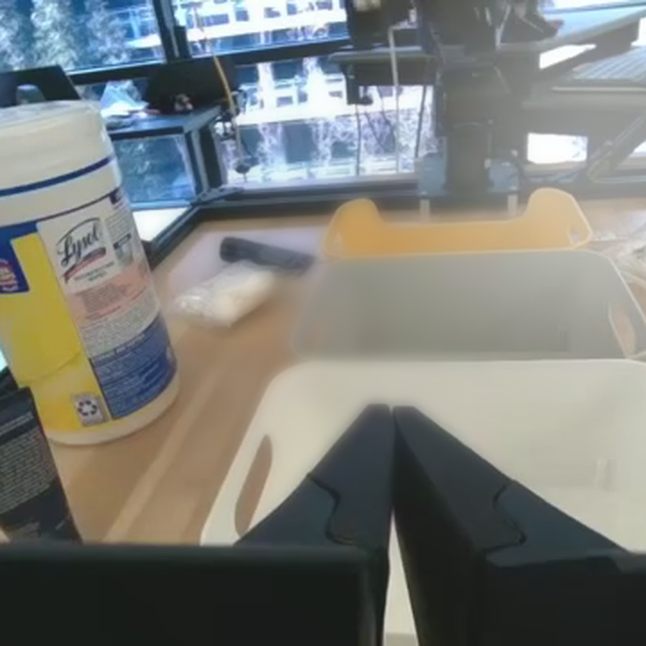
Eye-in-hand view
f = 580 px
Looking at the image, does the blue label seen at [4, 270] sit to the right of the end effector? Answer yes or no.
No.
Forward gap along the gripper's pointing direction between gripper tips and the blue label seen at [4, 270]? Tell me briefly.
Roughly 22.7 cm ahead of the tips.
